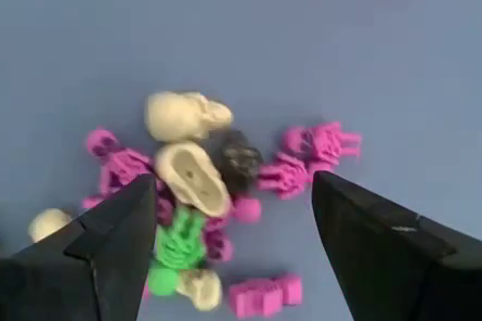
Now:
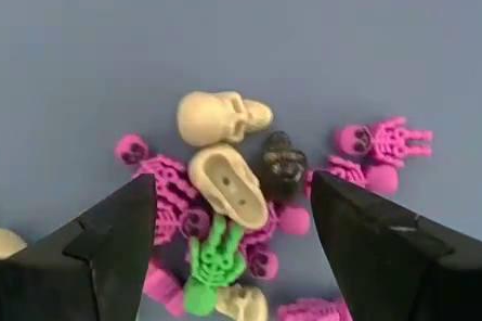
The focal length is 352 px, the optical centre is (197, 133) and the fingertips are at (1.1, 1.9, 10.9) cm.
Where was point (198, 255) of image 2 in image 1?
[164, 241]
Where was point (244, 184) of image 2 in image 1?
[208, 178]
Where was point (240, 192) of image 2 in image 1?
[203, 184]
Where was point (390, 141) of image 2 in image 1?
[328, 142]
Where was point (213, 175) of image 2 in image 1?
[179, 168]
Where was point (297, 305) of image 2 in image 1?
[247, 283]
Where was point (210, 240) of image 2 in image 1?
[174, 227]
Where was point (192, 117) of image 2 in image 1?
[161, 116]
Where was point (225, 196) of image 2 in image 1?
[191, 188]
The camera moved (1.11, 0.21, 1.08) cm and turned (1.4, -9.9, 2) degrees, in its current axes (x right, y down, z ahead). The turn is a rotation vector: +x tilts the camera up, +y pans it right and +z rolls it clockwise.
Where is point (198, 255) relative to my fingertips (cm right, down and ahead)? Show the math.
Match in image 1: (164, 241)
Lens distortion: small
Without the rotation = (164, 241) rotated by (-1.4, 9.9, -2) degrees = (229, 250)
Parallax in x = 229 - 198 = 31 px
Pixels from centre = 229 - 197 = 32 px
Depth = (focal length × move right - pixels from centre × move ahead) / parallax = (352 × 1.11 - 32 × 1.08) / 31 = (390.72 - 34.56) / 31 = 356.16 / 31 = 11.5 cm
Right of the camera = (x - centre x) × depth / focal length = (198 - 197) × 11.5 / 352 = 0.0 cm
Down from the camera = (y - centre y) × depth / focal length = (255 - 133) × 11.5 / 352 = 4.0 cm
Offset = (right, down, depth) - fingertips = (0.0, 4.0, 11.5) - (1.1, 1.9, 10.9) = (-1.1, 2.1, 0.6) cm
Between the fingers? no
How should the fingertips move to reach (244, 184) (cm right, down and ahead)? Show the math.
Match in image 1: (208, 178)
Lens distortion: small
Without the rotation = (208, 178) rotated by (-1.4, 9.9, -2) degrees = (272, 186)
Parallax in x = 272 - 244 = 28 px
Pixels from centre = 272 - 197 = 75 px
Depth = (focal length × move right - pixels from centre × move ahead) / parallax = (352 × 1.11 - 75 × 1.08) / 28 = (390.72 - 81) / 28 = 309.72 / 28 = 11.1 cm
Right of the camera = (x - centre x) × depth / focal length = (244 - 197) × 11.1 / 352 = 1.5 cm
Down from the camera = (y - centre y) × depth / focal length = (184 - 133) × 11.1 / 352 = 1.6 cm
Offset = (right, down, depth) - fingertips = (1.5, 1.6, 11.1) - (1.1, 1.9, 10.9) = (0.4, -0.3, 0.2) cm
Between the fingers? yes
